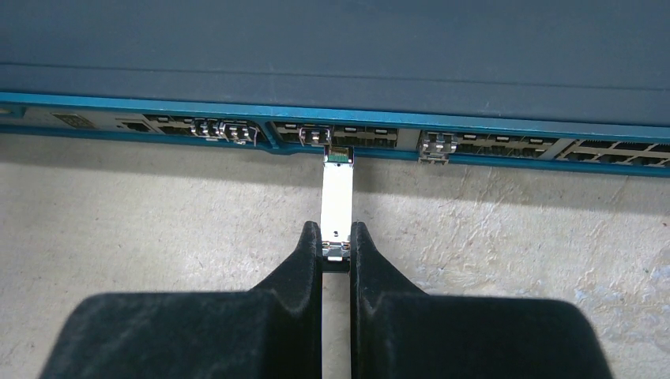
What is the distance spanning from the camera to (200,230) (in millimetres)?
178

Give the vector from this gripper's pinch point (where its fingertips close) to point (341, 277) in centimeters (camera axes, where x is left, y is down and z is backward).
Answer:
(-0.2, 1.4, -1.6)

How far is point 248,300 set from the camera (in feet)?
0.133

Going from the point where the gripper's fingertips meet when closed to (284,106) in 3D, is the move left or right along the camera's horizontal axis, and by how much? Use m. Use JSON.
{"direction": "left", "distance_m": 0.022}

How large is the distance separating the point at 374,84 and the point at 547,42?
76 mm

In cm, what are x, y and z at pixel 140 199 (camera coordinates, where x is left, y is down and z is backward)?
(11.0, 0.3, -18.7)

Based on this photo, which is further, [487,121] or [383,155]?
[383,155]

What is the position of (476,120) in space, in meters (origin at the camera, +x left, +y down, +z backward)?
(-0.054, -0.030, -0.138)

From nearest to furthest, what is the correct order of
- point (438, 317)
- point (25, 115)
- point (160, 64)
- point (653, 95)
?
point (438, 317)
point (653, 95)
point (160, 64)
point (25, 115)

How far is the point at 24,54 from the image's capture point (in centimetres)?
17.0

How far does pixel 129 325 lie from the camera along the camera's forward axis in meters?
0.033

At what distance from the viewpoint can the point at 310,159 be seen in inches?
7.28

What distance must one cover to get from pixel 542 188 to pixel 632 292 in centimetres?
5.8

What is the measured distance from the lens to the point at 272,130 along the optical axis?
6.48 inches

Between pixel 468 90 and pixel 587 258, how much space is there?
0.316ft

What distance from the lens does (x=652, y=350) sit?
0.144 m

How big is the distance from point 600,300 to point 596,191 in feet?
0.170

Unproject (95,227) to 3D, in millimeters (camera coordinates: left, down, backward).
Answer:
(134, 18, -184)

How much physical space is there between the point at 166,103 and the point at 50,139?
0.110 meters

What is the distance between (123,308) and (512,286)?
161 millimetres

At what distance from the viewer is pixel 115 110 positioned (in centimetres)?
15.7

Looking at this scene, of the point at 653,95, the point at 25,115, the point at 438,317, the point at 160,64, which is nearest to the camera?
the point at 438,317

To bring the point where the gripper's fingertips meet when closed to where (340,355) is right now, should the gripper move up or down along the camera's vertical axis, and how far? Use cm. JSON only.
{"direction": "down", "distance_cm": 4.7}

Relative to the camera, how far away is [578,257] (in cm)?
15.7

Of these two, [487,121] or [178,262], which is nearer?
[487,121]

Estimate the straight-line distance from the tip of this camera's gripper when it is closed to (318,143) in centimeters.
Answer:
5.1
